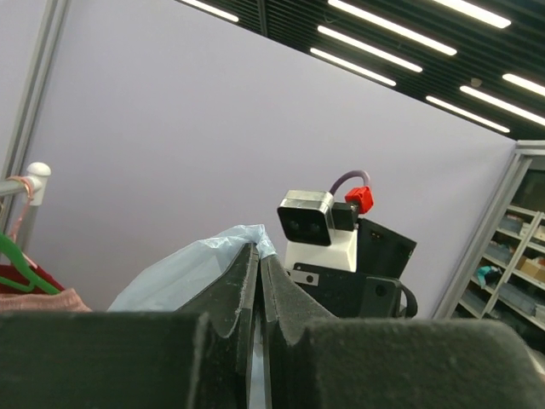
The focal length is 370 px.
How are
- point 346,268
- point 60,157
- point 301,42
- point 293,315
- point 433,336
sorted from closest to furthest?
point 433,336 < point 293,315 < point 346,268 < point 60,157 < point 301,42

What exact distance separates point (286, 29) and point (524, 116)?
105.39 inches

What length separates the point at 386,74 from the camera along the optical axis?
3.985 meters

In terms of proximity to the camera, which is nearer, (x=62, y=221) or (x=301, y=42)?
(x=62, y=221)

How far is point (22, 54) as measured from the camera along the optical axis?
717 mm

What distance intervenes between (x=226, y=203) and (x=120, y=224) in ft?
0.817

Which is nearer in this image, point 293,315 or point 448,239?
point 293,315

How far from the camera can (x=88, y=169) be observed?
80.4 centimetres

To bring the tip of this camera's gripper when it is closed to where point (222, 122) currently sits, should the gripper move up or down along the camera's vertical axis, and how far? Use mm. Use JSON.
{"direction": "up", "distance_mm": 196}

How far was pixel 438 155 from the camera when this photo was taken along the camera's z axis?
0.801m

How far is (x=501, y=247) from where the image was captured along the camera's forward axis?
4.811 m

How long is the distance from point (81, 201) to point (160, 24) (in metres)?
0.423

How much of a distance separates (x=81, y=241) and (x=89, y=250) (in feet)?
0.090

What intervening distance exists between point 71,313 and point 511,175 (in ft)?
3.034

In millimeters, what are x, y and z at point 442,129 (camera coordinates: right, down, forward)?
(361, -160, 792)

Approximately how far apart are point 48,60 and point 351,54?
3.712m

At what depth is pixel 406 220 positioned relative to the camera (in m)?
0.825

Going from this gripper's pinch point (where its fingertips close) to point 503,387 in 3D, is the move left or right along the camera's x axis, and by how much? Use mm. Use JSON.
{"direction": "right", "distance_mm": 25}

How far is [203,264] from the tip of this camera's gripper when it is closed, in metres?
0.022

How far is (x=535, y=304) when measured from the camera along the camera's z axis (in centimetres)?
388.7

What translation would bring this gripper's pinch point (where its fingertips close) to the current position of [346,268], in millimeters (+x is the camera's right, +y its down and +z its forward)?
(65, 32, 149)

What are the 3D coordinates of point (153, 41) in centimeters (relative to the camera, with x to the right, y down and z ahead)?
(-24.7, -33.9, 75.4)

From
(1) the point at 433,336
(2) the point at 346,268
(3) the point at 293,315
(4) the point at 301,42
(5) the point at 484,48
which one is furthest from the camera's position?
(4) the point at 301,42

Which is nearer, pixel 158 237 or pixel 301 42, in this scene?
pixel 158 237

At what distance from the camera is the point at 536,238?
14.175 feet

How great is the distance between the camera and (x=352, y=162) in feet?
2.633

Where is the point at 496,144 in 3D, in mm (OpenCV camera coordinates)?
(478, -128, 799)
